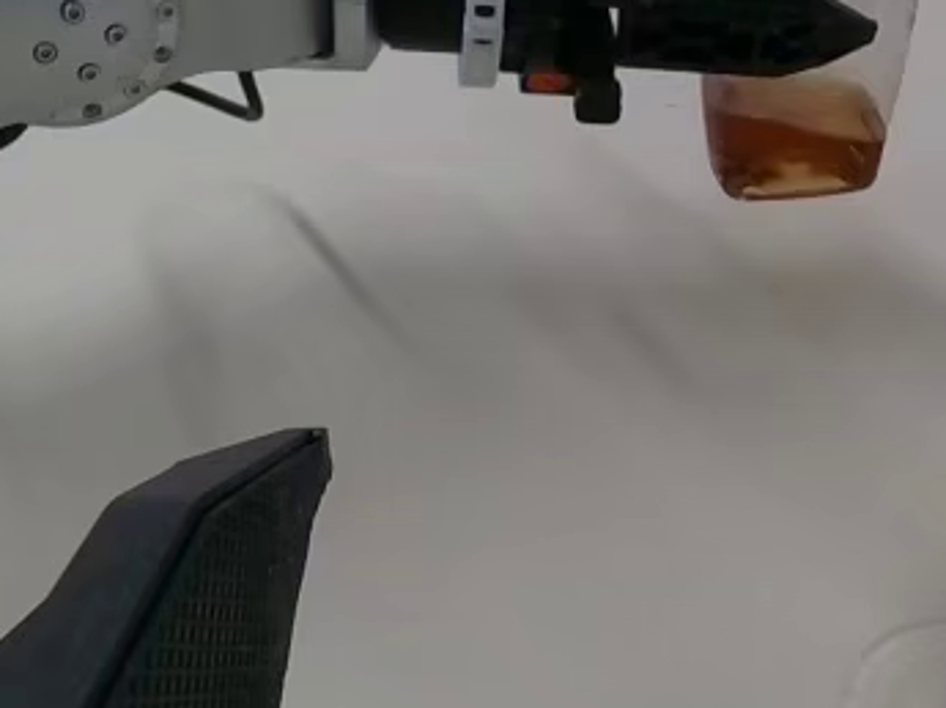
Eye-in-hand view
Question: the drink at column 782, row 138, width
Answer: 5.5 centimetres

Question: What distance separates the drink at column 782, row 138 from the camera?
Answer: 33.8 centimetres

